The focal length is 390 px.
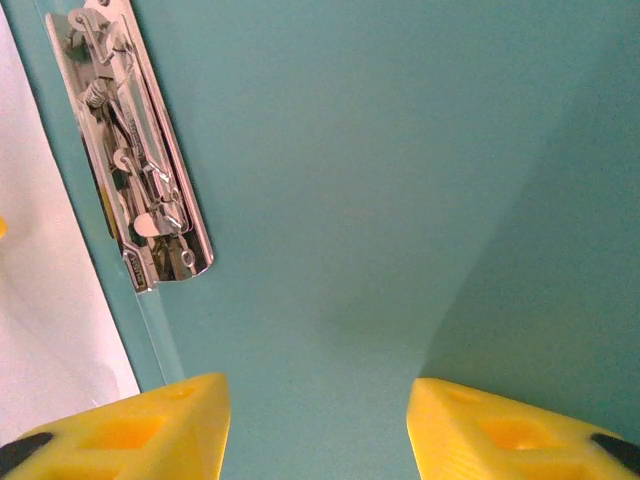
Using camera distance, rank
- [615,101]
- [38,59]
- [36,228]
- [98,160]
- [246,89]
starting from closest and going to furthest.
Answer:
[615,101], [246,89], [98,160], [38,59], [36,228]

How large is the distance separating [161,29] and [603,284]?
127mm

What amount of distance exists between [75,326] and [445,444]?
0.176 m

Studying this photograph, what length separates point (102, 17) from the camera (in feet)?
0.404

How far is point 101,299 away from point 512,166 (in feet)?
0.526

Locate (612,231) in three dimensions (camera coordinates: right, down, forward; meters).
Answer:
(0.048, -0.002, 0.064)

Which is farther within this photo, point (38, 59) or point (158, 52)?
point (38, 59)

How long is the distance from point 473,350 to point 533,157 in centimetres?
3.9

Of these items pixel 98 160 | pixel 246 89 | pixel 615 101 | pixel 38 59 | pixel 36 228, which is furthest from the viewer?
pixel 36 228

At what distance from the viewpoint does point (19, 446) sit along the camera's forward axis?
6.1cm

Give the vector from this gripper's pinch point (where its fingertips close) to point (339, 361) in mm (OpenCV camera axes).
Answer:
(4, -6, 6)

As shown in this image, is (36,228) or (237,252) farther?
(36,228)

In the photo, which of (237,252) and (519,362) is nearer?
(519,362)

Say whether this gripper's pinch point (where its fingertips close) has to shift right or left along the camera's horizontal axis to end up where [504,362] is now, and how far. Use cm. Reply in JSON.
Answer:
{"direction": "right", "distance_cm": 3.6}

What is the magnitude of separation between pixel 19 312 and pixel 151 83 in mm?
180

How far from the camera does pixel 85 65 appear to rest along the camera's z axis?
128mm

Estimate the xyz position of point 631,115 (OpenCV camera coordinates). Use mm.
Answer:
(48, -20, 60)

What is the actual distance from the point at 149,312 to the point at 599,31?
14.8 centimetres

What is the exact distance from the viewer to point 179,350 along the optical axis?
13.8 cm

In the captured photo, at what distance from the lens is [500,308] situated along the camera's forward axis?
0.248 ft

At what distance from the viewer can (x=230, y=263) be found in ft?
0.380

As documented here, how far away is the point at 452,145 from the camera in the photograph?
0.247ft

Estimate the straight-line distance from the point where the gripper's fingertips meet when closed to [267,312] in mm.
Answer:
29

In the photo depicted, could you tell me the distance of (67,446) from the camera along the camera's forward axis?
0.199 ft

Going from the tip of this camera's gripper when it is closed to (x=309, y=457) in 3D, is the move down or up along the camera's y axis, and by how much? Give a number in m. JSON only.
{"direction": "down", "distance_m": 0.025}

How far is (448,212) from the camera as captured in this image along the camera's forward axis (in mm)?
78

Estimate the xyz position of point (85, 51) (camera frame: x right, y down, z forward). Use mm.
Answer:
(-77, -63, 128)
